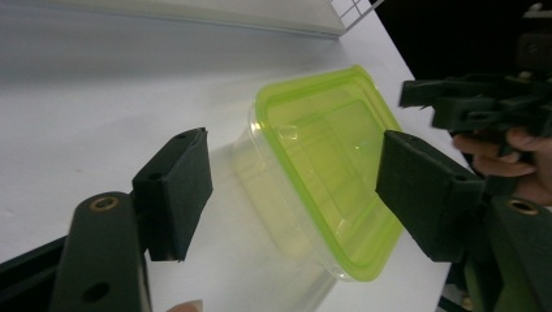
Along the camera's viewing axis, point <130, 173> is 13.3 cm out.
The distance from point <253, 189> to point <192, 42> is 11.1 cm.
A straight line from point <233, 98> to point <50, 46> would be 10.3 cm long.
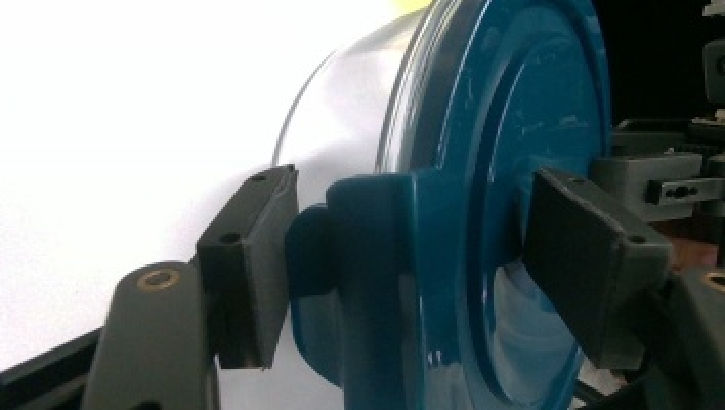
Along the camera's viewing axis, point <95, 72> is 14.6 cm out.
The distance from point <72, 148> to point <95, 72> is 2.9 cm.
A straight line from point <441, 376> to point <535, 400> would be 7.9 cm long.
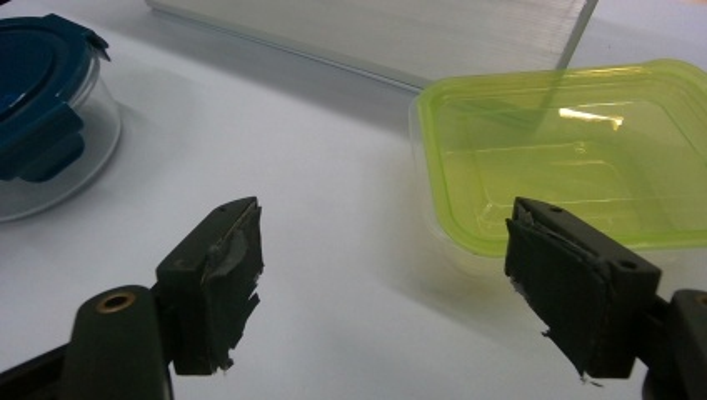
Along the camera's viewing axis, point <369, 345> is 17.9 cm out.
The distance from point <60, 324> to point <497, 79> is 27.7 cm.
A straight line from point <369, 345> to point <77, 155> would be 22.9 cm long.
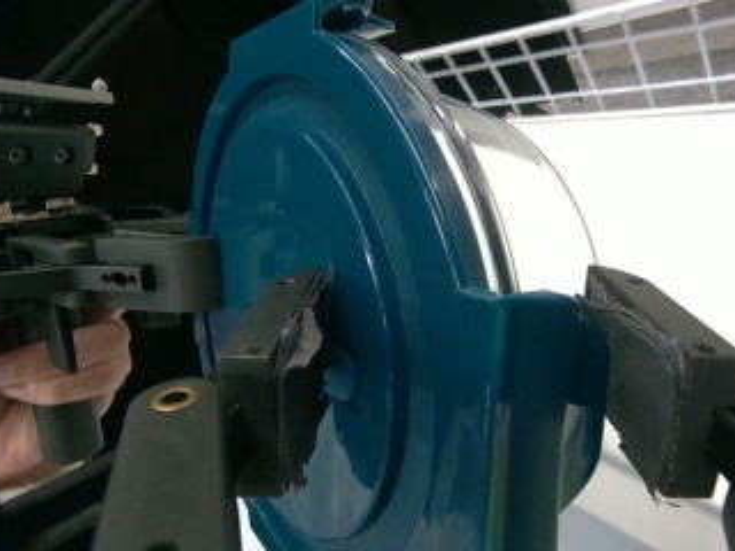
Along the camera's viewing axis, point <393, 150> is 8.2 cm out.
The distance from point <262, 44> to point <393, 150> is 5.8 cm.
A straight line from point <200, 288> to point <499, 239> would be 12.8 cm long.
